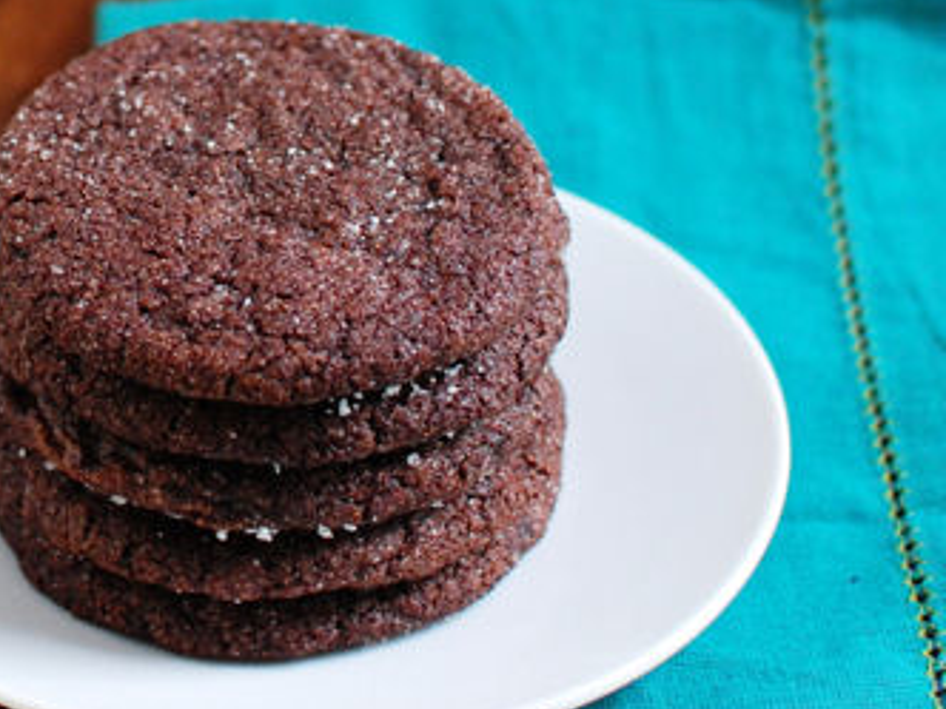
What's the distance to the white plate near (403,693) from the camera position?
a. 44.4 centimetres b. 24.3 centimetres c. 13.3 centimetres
a.
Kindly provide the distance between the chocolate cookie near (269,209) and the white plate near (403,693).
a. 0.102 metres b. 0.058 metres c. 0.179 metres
b.
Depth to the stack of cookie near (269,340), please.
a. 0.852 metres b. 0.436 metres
b.
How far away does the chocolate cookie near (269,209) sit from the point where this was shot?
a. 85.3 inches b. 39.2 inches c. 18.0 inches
c.
